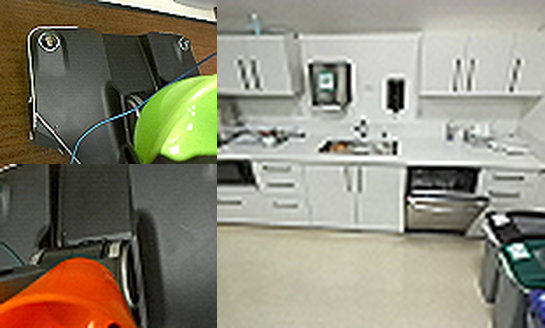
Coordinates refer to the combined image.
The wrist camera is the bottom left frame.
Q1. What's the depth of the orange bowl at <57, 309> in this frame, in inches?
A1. 7.2 in

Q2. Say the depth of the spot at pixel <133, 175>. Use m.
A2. 0.430 m

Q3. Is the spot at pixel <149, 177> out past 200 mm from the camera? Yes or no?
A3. yes

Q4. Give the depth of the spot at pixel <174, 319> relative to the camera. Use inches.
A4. 14.8 in

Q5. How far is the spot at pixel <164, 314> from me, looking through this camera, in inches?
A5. 15.0 in

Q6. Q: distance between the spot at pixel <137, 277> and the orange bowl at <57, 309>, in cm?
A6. 20.3 cm

